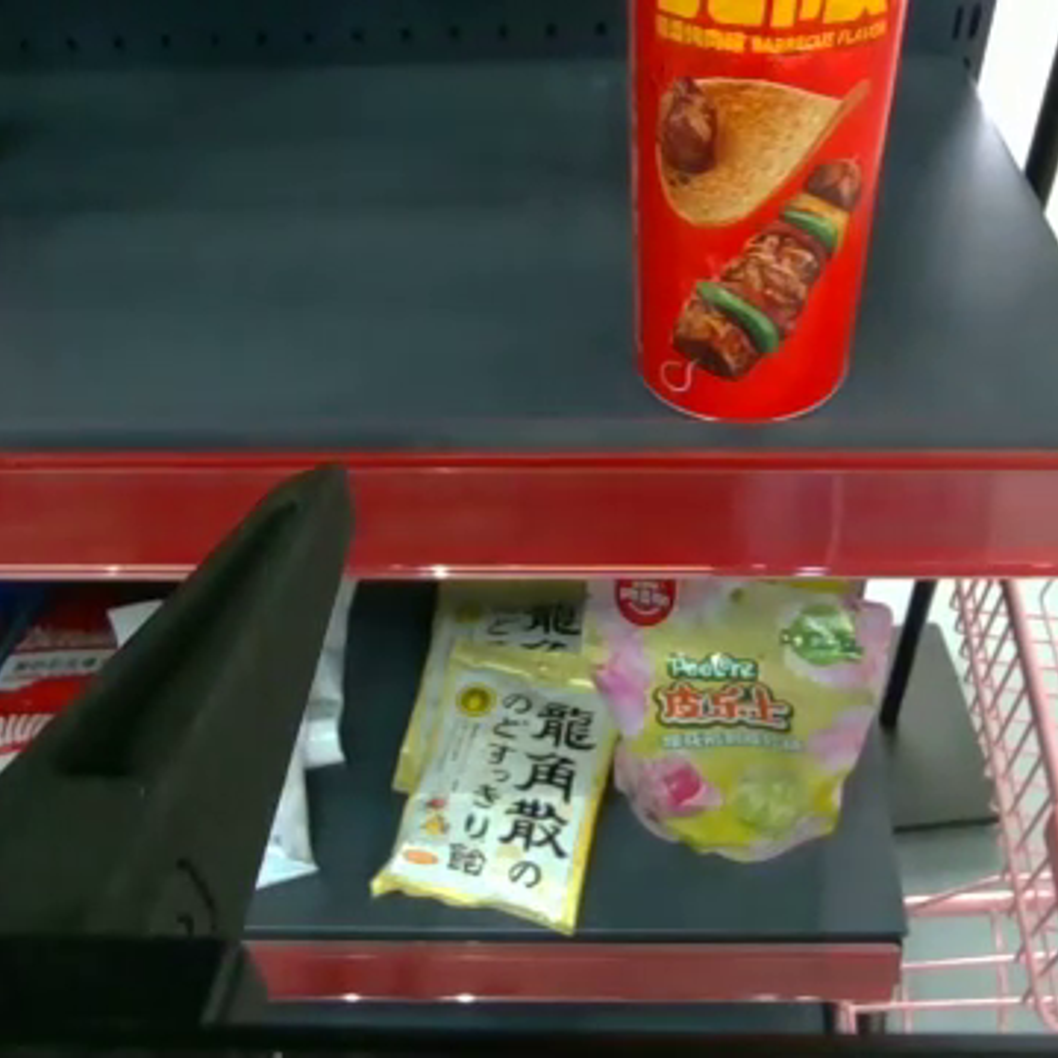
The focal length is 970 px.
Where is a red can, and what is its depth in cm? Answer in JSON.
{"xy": [765, 74], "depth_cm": 21.3}
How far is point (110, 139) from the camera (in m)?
0.441
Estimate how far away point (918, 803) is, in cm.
113.2
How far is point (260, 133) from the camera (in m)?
0.445
